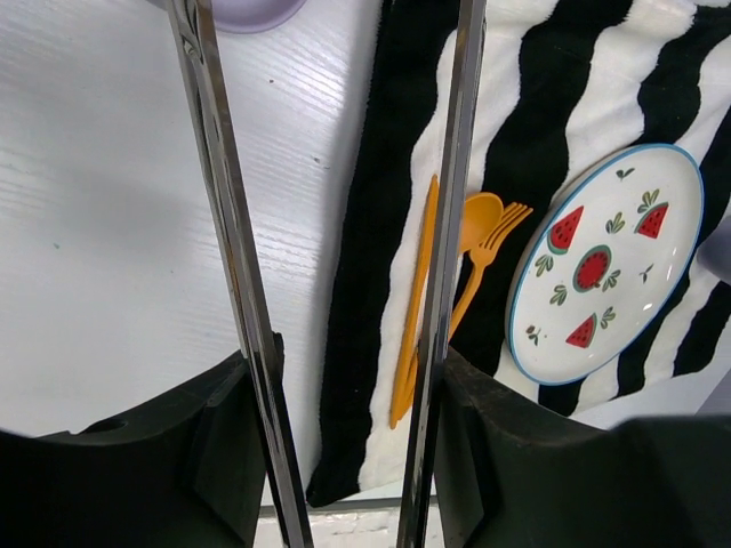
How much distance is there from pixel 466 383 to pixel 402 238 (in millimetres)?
166

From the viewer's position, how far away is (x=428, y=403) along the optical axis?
0.353 feet

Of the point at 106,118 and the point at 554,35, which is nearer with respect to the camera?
the point at 106,118

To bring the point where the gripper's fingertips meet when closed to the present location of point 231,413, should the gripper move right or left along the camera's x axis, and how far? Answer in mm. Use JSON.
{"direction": "left", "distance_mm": 21}

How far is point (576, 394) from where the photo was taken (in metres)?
0.43

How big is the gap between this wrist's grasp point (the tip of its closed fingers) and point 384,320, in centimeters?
12.6

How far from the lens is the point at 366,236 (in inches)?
9.39

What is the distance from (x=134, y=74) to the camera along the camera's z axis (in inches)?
6.84

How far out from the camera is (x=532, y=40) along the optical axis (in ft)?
0.78

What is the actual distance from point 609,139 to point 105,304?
31.1 centimetres

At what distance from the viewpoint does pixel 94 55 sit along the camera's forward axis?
0.17 m

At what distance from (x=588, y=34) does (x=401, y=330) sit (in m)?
0.21

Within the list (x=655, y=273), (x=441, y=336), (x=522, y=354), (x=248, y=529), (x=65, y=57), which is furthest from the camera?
(x=655, y=273)

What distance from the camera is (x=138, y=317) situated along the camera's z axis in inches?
8.60

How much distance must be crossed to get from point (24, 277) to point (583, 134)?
312 millimetres

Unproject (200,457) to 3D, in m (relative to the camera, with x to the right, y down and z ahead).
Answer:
(-0.026, 0.027, 0.068)

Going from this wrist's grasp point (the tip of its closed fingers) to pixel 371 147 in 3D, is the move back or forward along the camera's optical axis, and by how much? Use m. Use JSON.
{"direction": "forward", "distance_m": 0.069}

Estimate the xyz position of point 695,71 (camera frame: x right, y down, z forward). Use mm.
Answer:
(227, -145, 307)

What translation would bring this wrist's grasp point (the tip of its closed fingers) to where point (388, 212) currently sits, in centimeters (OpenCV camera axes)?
(1.7, -5.2, 8.7)

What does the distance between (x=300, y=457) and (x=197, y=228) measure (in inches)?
7.25

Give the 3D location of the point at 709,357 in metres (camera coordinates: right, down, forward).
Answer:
(0.412, 0.094, 0.534)

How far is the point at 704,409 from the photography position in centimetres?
69.6

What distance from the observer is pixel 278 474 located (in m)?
0.12

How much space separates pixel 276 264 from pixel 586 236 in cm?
23.3

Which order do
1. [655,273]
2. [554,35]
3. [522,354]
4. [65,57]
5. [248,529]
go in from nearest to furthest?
[248,529], [65,57], [554,35], [522,354], [655,273]

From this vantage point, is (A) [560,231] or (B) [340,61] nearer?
(B) [340,61]
